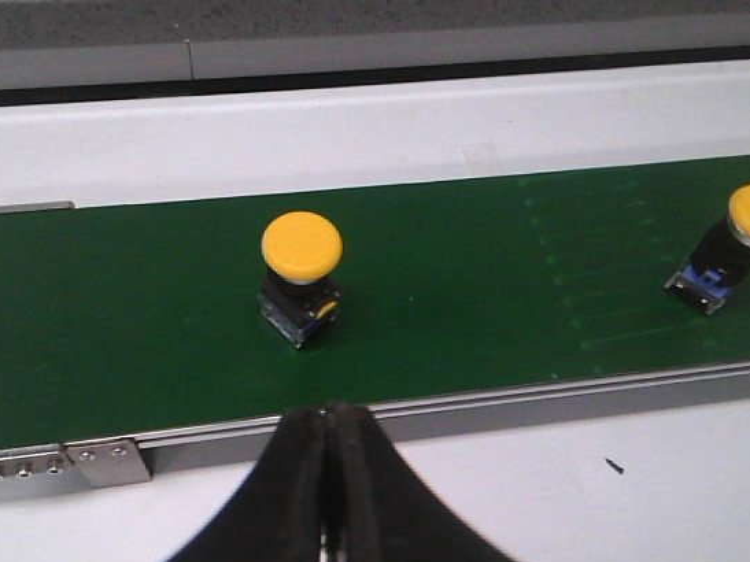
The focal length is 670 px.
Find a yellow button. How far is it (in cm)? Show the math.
Pixel: (300, 246)
Opposite edges: (262, 246), (342, 246)
Size in pixels = 342 − 262 = 80 px
Real size ≈ 3.8 cm
Distance = focal length × real size ÷ size in pixels = 670 × 3.8 ÷ 80 = 31.8 cm
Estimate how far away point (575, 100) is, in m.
0.589
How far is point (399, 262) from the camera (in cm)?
40.5
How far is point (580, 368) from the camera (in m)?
0.374
